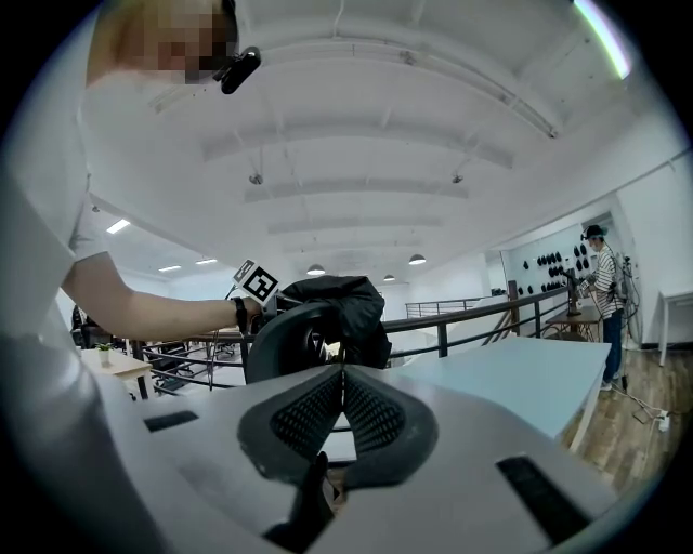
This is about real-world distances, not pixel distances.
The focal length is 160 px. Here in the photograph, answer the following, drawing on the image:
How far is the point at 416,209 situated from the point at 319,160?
2910 millimetres

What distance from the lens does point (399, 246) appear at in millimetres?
5871

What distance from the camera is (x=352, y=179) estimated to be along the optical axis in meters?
3.122

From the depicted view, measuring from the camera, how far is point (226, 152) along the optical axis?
1.850 meters

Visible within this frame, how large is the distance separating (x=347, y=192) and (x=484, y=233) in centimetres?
360.5

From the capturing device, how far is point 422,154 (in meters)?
2.416

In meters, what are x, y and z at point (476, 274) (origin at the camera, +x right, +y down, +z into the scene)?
(3.643, -0.185, 3.872)

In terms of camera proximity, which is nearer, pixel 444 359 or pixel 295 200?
pixel 444 359

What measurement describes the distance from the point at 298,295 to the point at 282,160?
10.042 ft

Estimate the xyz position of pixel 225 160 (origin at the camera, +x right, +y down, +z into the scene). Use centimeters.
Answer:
(-202.4, -201.9, 200.2)

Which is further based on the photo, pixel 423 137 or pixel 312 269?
pixel 312 269

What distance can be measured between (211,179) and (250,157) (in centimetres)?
95.5

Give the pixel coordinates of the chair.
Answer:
(273,340)

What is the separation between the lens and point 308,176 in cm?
291.3

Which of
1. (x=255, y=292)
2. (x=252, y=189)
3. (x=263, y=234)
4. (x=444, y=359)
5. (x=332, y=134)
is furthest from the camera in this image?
(x=263, y=234)

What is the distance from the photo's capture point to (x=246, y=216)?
3.660 m

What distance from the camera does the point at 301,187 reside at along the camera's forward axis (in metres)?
3.173

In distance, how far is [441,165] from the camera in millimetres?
2630
